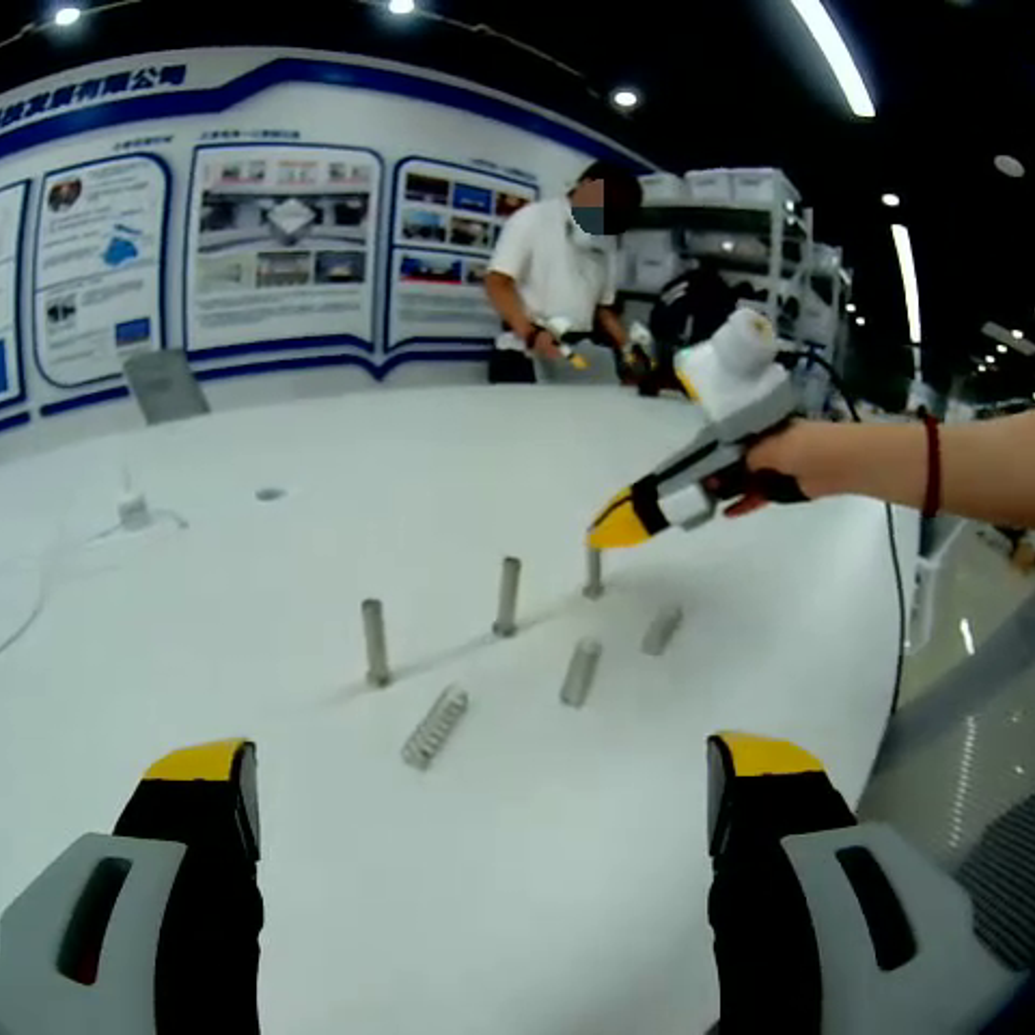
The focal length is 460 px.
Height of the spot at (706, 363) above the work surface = 197 mm
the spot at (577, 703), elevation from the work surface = 0 mm
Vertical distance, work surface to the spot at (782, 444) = 158 mm
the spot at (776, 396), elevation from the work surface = 188 mm
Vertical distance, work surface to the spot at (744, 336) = 220 mm
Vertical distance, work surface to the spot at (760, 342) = 219 mm
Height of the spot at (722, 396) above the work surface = 179 mm
